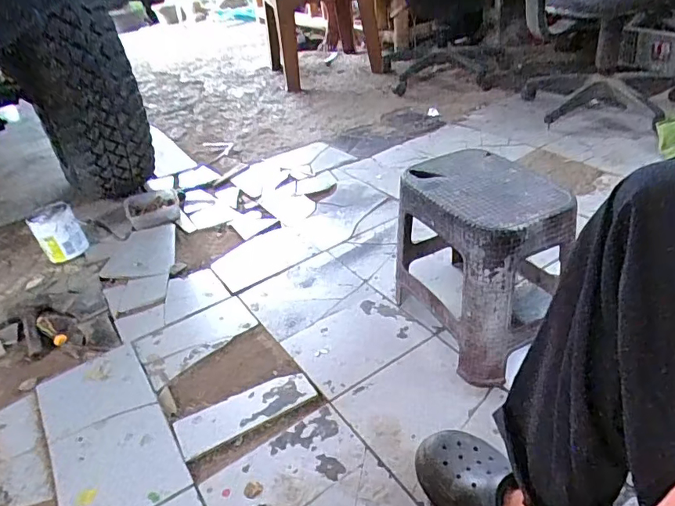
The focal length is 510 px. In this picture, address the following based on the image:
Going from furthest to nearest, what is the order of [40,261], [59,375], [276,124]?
[276,124] > [40,261] > [59,375]

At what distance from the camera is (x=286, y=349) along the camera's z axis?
1008 mm

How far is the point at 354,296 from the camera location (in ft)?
3.680

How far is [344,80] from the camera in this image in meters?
2.402

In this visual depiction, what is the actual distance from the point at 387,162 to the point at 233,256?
63.0 centimetres

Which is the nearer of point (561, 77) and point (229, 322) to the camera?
point (229, 322)

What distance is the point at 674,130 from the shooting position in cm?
144.5

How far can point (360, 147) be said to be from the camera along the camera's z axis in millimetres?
1790

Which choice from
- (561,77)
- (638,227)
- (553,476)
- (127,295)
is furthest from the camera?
(561,77)

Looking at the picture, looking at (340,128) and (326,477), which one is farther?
(340,128)

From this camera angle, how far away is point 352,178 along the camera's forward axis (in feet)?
5.182

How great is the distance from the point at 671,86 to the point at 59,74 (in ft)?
6.468

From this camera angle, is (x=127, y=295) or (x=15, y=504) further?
(x=127, y=295)

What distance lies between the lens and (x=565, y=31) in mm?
1638

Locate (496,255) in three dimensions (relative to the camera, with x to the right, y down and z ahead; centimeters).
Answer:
(23.8, 0.4, 76.0)

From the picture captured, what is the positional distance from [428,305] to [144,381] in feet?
1.862

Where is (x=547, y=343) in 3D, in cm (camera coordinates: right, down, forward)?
(22.1, 9.5, 53.1)

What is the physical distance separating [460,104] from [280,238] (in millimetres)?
1023

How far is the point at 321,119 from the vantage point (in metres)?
2.044

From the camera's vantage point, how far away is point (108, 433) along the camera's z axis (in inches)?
34.99

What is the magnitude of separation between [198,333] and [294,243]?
0.360 meters

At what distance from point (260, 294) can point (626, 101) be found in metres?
1.463

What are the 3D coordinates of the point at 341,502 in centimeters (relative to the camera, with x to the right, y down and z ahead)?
(0.5, 36.5, 74.1)
